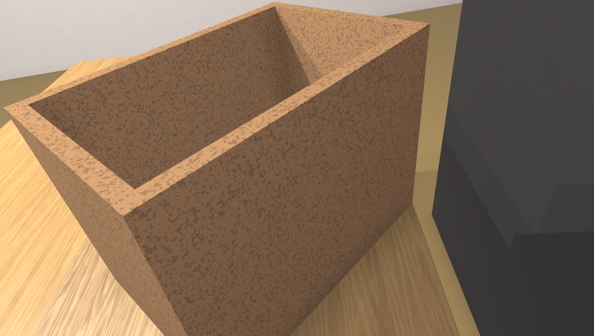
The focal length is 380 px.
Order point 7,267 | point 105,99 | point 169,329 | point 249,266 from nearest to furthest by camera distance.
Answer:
point 249,266, point 169,329, point 105,99, point 7,267

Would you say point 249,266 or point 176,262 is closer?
point 176,262

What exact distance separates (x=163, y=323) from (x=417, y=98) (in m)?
0.309

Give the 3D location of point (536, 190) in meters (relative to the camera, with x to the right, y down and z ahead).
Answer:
(0.442, 0.042, 0.707)

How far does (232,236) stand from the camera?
0.247 m

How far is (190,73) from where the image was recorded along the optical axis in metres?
0.395

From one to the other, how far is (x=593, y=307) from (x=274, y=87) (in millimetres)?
579

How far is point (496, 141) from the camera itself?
84.8cm

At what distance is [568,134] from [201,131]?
0.561 meters

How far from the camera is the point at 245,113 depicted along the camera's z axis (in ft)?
1.546

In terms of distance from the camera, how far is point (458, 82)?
104.2cm

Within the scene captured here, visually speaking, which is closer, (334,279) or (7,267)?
(334,279)

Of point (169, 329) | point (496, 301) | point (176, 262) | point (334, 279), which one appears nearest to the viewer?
point (176, 262)

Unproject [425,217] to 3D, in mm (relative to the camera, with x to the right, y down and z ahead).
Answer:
(474, 182, 1414)

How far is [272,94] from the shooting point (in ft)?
1.619

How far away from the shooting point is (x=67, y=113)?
1.057 feet

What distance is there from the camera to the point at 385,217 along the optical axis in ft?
1.407

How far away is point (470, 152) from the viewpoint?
100.3 centimetres

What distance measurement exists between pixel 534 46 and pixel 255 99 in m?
0.525

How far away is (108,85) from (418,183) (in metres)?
1.401

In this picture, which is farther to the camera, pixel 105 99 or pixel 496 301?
pixel 496 301

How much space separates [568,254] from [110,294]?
683mm

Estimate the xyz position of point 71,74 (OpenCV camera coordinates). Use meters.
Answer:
(-0.573, -0.237, 0.974)
